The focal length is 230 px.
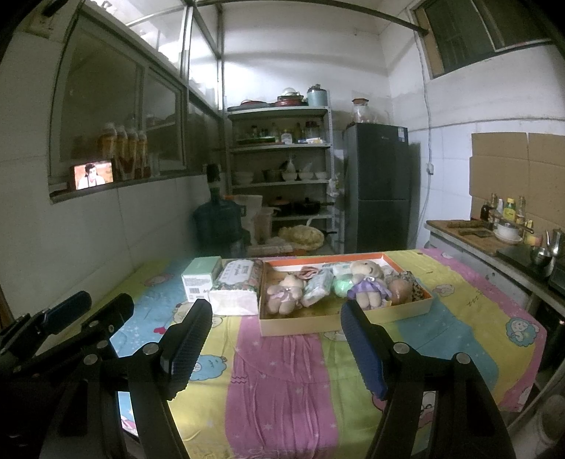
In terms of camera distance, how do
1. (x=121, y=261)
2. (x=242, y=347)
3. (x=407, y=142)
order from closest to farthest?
(x=242, y=347)
(x=121, y=261)
(x=407, y=142)

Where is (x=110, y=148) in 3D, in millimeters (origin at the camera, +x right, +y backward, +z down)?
(-476, -468, -236)

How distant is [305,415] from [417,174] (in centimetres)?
242.2

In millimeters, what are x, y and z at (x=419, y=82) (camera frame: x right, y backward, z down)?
(1360, -1595, -1492)

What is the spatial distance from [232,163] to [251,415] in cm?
223.4

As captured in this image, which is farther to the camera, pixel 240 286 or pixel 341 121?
pixel 341 121

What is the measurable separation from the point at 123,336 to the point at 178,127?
1.262 meters

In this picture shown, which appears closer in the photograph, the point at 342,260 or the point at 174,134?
the point at 342,260

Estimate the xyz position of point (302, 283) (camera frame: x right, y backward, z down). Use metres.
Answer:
(0.038, -0.414, 0.101)

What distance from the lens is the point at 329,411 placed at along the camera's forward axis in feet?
0.597

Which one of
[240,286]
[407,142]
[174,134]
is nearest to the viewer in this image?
[240,286]

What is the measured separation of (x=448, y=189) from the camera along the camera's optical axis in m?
1.552

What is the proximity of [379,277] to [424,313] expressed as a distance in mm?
110

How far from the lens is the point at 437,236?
1106mm

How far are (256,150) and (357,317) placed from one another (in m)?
2.241

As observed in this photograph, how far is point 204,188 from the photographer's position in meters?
1.389

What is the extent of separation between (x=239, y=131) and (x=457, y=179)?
2.151 m

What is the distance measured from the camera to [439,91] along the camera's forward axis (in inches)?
53.42

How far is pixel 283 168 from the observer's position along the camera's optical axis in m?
2.230

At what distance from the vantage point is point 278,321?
30.8cm

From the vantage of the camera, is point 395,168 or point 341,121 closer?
point 395,168

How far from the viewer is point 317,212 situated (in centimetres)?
226.9

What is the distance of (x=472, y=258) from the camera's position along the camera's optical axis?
791 mm
